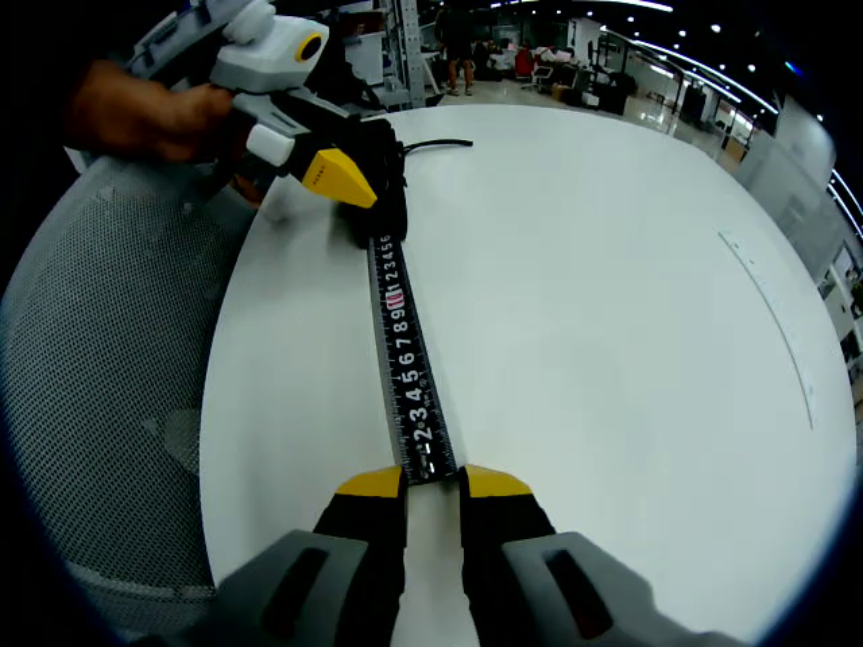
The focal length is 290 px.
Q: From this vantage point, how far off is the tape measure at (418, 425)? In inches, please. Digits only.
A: 4.9
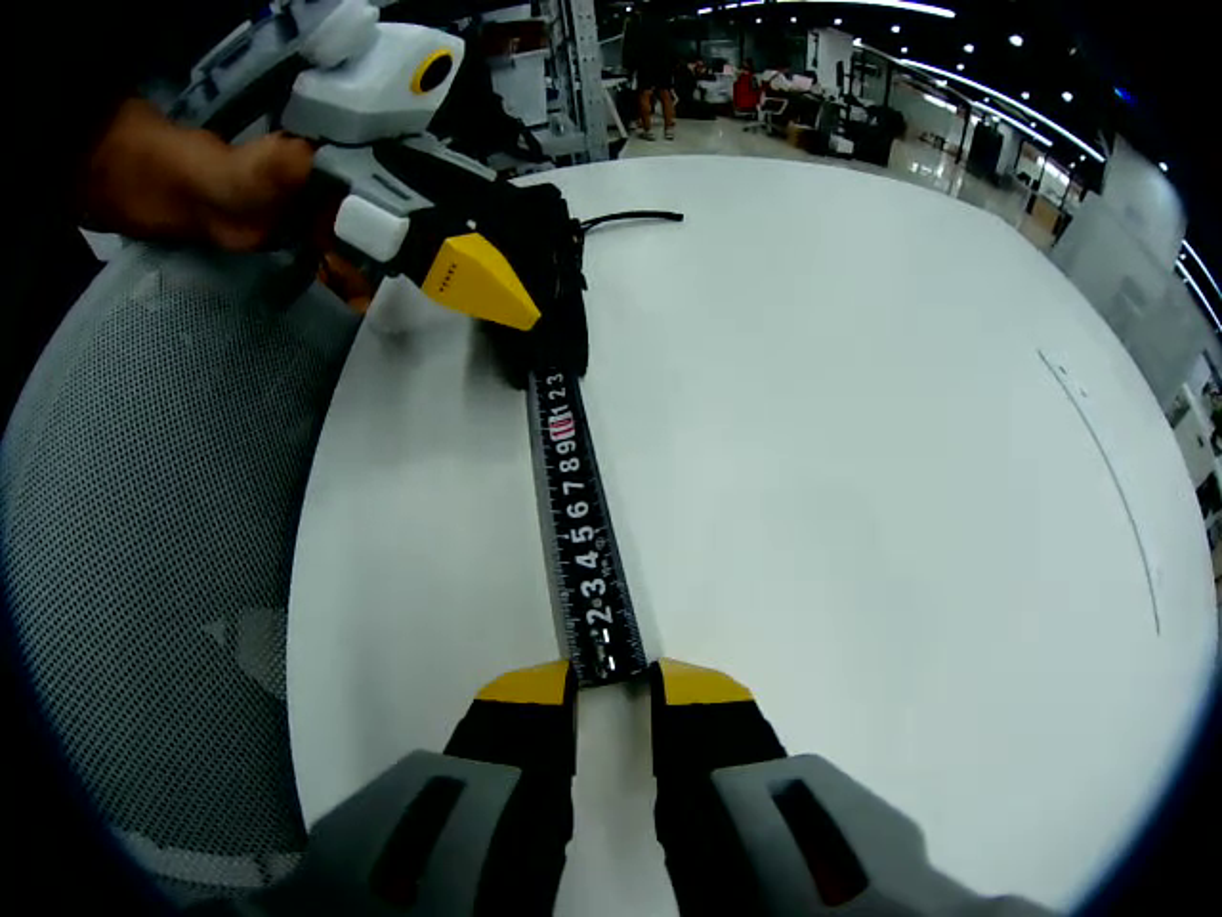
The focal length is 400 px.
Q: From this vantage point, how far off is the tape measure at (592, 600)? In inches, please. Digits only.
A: 4.9
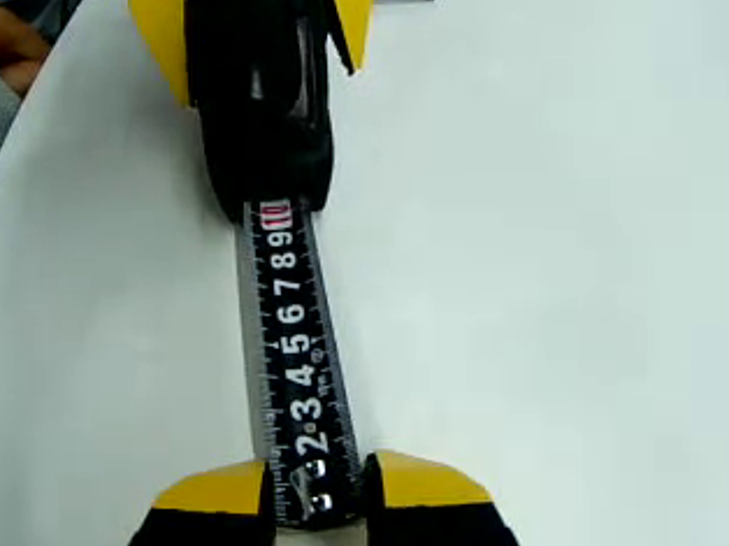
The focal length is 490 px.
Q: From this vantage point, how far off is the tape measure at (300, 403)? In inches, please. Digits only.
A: 4.8
